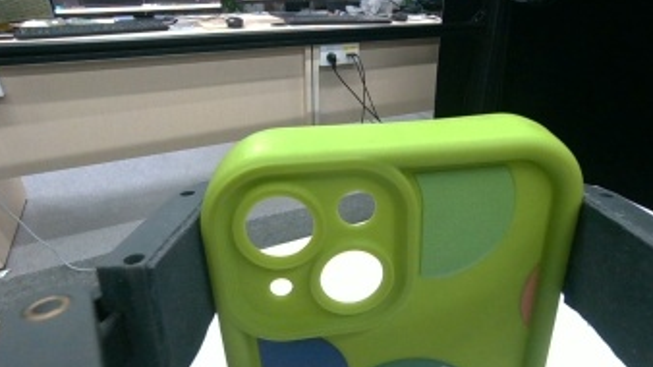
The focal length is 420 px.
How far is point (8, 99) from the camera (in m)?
1.283
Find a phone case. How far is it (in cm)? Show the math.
Location: (397, 315)
Opposite edges: (207, 259), (567, 259)
Span in pixels = 567 - 207 = 360 px
True span ≈ 7.3 cm
Distance from the camera = focal length · true span / span in pixels = 420 · 7.3 / 360 = 8.5 cm
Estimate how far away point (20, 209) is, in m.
1.710
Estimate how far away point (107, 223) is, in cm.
172.8
